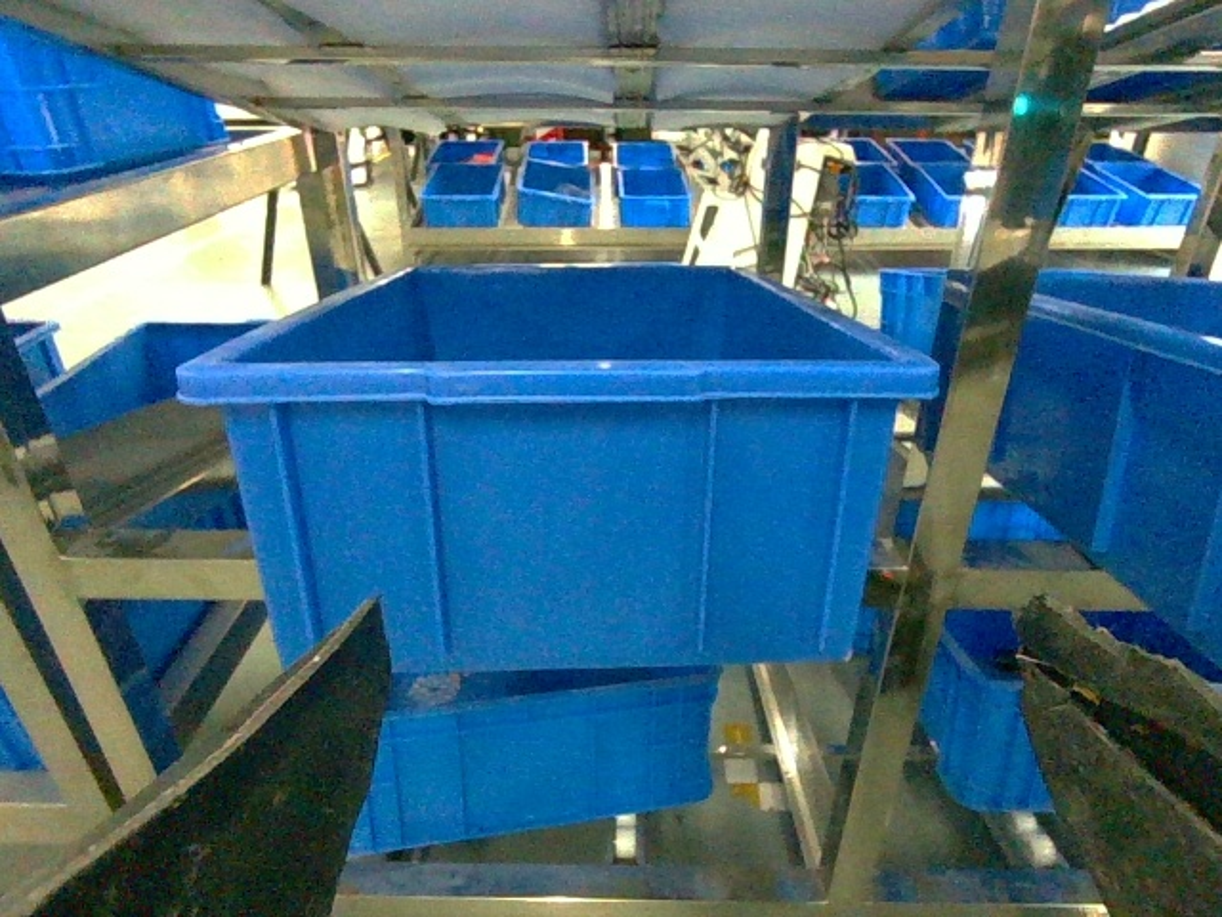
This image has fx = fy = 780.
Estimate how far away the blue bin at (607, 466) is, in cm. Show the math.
True size ~ 30.6 cm
Edge pixels: (240, 477), (885, 458)
Size in pixels = sqrt((885 - 240)**2 + (477 - 458)**2) = 645 px
Depth = focal length * true size / size in pixels = 780 * 30.6 / 645 = 37.0 cm
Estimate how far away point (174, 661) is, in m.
0.849
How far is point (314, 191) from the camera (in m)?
1.054
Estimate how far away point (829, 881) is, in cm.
75.2
